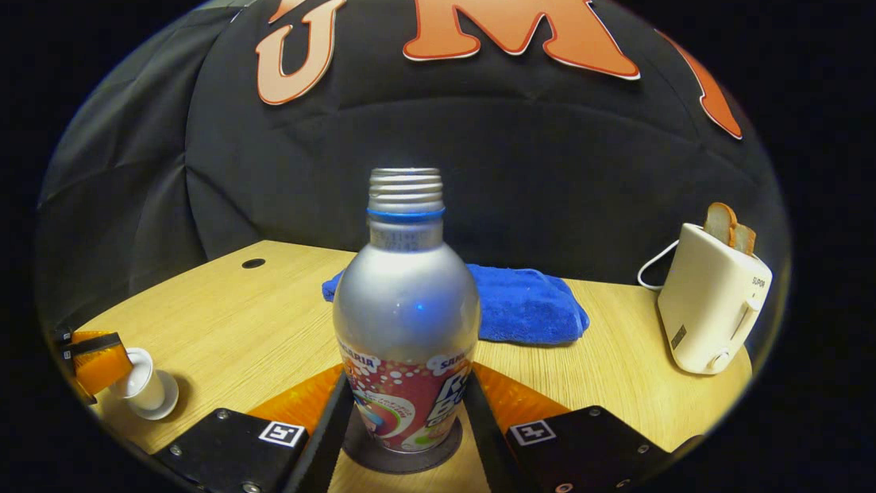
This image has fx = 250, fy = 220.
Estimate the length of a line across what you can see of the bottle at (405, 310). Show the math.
Actual size ≈ 5.6 cm
Edges: (334, 311), (480, 309)
Apparent size = √((480 - 334)² + (311 - 309)²) = 146 px
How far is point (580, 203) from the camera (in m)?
0.297
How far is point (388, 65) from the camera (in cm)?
29.1
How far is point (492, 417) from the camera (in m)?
0.084
